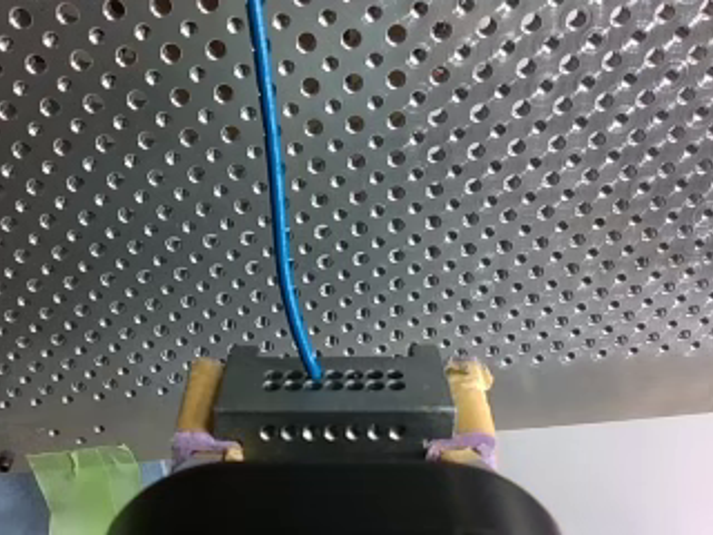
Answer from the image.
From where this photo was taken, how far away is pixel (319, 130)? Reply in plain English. Relative to the camera, pixel (319, 130) sits at a depth of 33.0 centimeters.
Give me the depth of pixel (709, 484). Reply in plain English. From where the picture was taken, pixel (709, 484) is about 57.6 centimeters away.
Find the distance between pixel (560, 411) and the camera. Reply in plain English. Pixel (560, 411) is at a depth of 46.4 centimeters.
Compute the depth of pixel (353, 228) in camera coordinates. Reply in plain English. The camera depth at pixel (353, 228) is 36.3 centimeters.
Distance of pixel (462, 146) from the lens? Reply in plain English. The depth of pixel (462, 146) is 33.9 centimeters.
